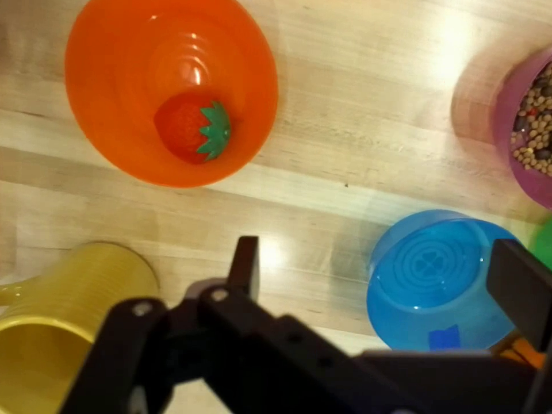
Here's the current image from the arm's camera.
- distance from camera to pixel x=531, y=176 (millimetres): 298
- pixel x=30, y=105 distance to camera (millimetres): 296
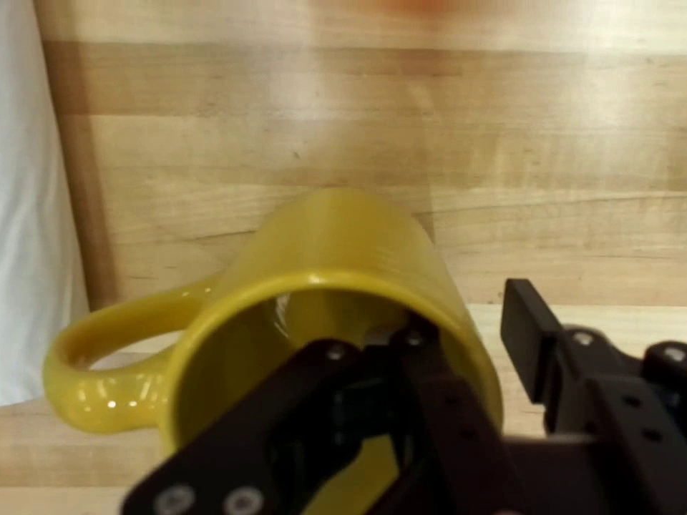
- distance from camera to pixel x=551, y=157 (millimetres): 210
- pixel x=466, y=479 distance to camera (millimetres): 73
